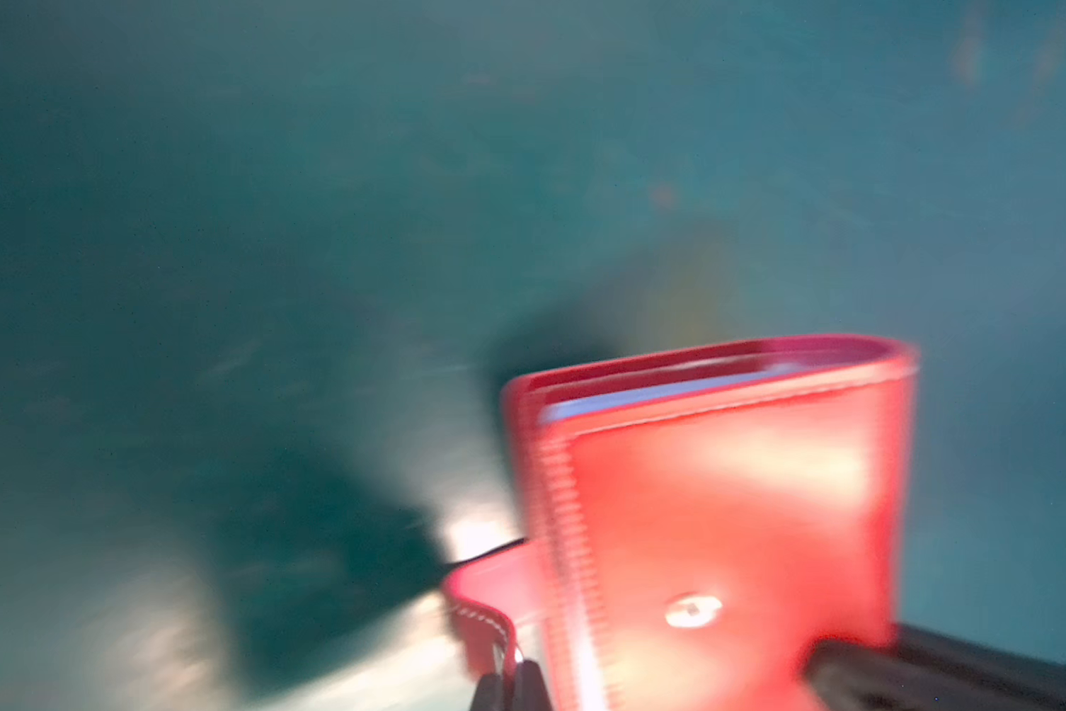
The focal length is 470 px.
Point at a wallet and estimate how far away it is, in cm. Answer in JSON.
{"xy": [713, 469], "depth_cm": 9.3}
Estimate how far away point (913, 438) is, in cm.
17.6
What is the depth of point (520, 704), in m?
0.080
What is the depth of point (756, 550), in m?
0.100
